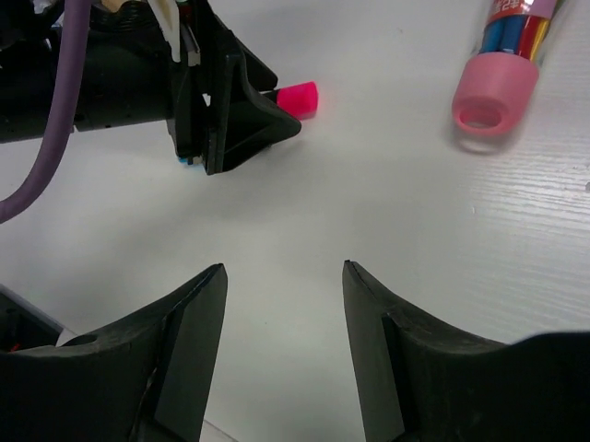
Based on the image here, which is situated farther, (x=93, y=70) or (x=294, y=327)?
(x=294, y=327)

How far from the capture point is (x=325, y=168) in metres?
0.30

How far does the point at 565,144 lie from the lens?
0.22 metres

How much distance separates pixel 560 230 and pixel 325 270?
0.15 meters

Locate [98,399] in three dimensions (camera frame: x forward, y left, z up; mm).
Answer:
(55, 30, -27)

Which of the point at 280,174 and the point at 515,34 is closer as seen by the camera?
the point at 515,34

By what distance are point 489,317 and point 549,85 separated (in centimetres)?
15.4

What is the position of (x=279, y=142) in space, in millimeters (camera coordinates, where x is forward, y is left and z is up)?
(293, 14, 65)

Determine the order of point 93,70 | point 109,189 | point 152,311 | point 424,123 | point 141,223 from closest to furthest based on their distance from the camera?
point 152,311, point 93,70, point 424,123, point 141,223, point 109,189

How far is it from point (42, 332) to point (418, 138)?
458mm

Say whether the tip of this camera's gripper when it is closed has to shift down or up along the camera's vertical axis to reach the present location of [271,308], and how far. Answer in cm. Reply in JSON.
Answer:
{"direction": "down", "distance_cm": 4.9}

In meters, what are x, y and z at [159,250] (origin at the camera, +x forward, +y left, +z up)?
(0.366, 0.139, -0.027)

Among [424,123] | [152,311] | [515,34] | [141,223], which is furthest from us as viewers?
[141,223]

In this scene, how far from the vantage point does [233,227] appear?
0.33 m

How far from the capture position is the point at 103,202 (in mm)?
427

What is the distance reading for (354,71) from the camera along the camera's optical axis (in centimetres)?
30.3

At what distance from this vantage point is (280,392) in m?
0.28

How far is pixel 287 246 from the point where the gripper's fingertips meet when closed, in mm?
149

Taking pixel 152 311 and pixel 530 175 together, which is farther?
pixel 530 175

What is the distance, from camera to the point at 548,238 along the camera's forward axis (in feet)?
0.71

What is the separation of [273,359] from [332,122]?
0.20 m

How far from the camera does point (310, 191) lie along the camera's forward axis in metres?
0.30

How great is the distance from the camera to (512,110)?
0.21m

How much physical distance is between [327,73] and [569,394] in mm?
320

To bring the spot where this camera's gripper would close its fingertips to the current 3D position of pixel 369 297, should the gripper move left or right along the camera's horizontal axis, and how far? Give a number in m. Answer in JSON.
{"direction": "right", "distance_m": 0.026}

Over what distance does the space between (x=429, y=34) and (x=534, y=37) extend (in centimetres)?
8.3

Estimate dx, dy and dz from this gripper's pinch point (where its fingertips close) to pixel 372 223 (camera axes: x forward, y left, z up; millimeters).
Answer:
(120, -61, 20)
